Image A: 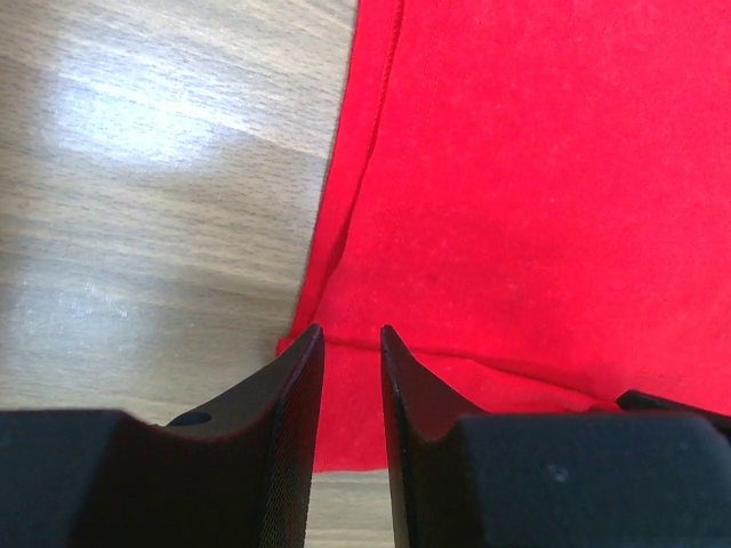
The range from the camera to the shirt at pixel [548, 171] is 194 mm.
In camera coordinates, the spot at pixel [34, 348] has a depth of 152 mm.
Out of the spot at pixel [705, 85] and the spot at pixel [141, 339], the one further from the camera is the spot at pixel [705, 85].
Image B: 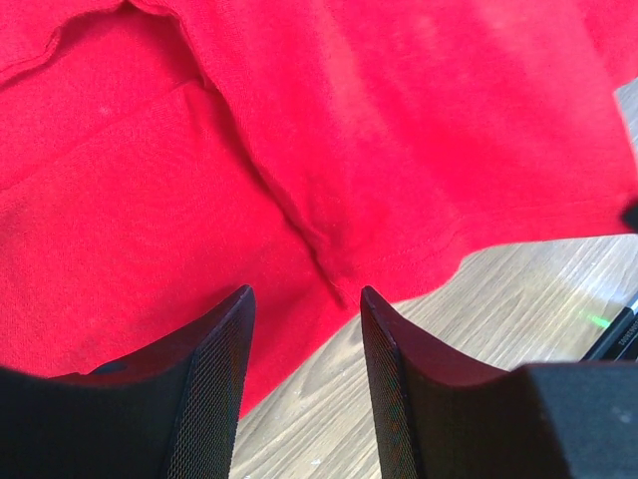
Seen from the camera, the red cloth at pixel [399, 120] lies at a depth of 156 mm.
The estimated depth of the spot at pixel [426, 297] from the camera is 211 mm.
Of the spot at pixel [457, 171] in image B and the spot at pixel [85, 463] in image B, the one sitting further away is the spot at pixel [457, 171] in image B.
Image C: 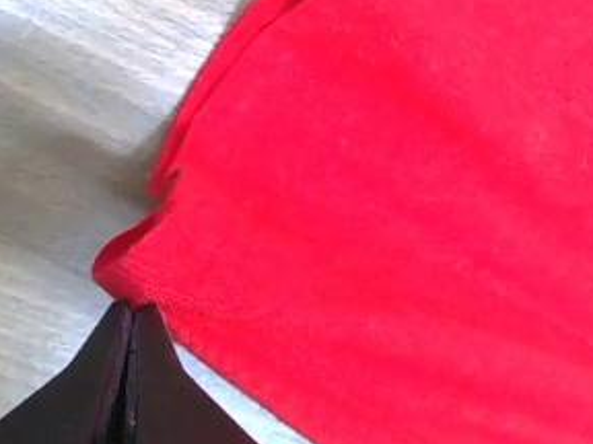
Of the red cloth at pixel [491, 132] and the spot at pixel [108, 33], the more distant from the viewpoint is the red cloth at pixel [491, 132].
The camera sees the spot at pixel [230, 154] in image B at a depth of 138 mm.
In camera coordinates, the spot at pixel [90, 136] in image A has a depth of 143 mm.
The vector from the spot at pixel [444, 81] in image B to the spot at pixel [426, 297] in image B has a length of 110 mm.
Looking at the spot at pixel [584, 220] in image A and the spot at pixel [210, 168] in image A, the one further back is the spot at pixel [584, 220] in image A.
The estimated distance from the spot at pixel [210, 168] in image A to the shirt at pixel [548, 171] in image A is 139 mm.
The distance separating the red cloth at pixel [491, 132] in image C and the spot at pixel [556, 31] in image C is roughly 34 mm.
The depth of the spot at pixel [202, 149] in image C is 210 mm.
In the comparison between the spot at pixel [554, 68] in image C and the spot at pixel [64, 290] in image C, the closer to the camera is the spot at pixel [64, 290] in image C.
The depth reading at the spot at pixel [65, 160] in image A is 143 mm.
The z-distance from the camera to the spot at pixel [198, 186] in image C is 211 mm.
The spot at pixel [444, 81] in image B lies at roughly 155 mm from the camera.
